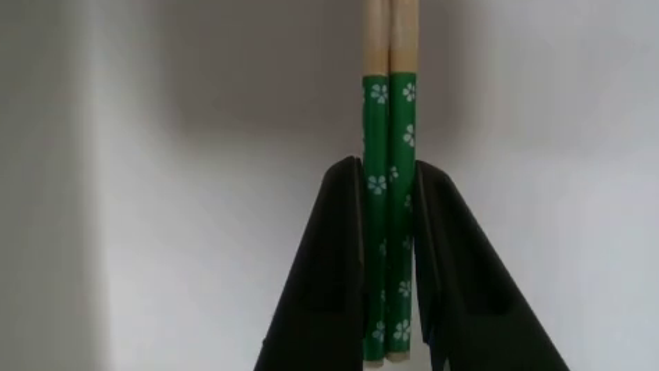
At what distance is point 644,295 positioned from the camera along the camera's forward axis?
176 mm

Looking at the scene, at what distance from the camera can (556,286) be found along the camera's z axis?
0.177 meters

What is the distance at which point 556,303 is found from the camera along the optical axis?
0.586 feet

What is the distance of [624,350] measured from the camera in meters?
0.185

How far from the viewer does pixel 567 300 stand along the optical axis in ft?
0.585
